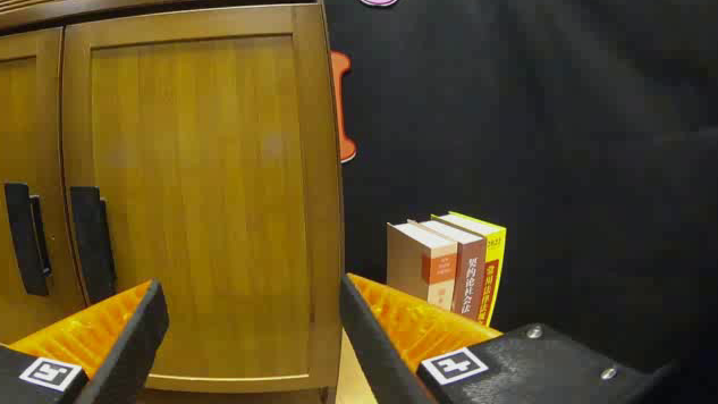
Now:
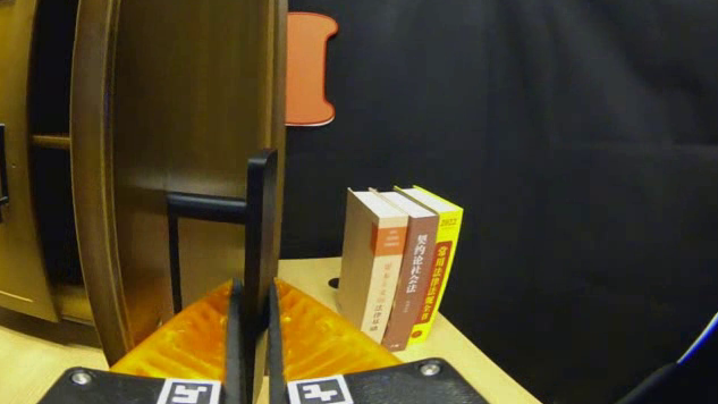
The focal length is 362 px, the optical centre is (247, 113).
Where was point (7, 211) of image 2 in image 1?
[52, 283]
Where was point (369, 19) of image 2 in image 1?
[379, 51]
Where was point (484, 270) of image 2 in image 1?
[525, 282]
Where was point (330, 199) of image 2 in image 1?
[362, 237]
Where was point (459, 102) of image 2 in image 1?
[475, 122]
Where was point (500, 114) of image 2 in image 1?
[515, 128]
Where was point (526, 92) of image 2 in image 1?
[538, 104]
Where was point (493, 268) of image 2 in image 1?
[527, 277]
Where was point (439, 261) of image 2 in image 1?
[488, 280]
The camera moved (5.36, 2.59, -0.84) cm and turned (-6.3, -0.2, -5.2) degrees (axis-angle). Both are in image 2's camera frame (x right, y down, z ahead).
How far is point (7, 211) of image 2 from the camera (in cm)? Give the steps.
Match in image 1: (52, 283)
Lens distortion: too large to triangulate
Depth by eye ≈ 36.9 cm
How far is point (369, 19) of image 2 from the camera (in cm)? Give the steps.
Match in image 1: (379, 51)
Lens distortion: too large to triangulate
Depth by eye ≈ 89.1 cm
